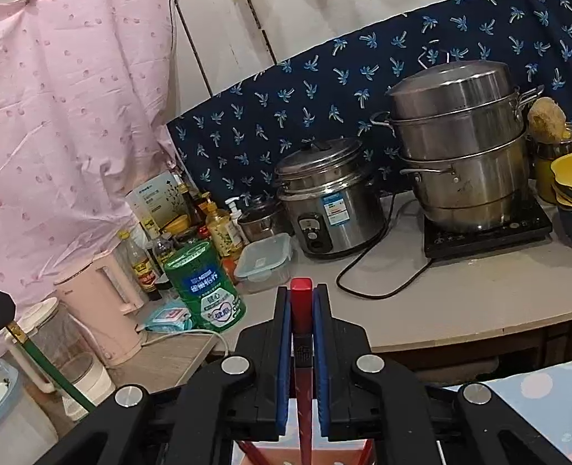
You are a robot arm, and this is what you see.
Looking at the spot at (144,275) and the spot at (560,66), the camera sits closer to the spot at (560,66).
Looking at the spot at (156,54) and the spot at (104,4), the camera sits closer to the spot at (104,4).
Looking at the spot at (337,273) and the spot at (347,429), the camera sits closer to the spot at (347,429).
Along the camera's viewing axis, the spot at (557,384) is 333 mm out.
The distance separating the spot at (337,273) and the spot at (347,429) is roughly 763 mm.
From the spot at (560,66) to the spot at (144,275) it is 1372 mm.
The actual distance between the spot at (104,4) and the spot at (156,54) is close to 291 mm.
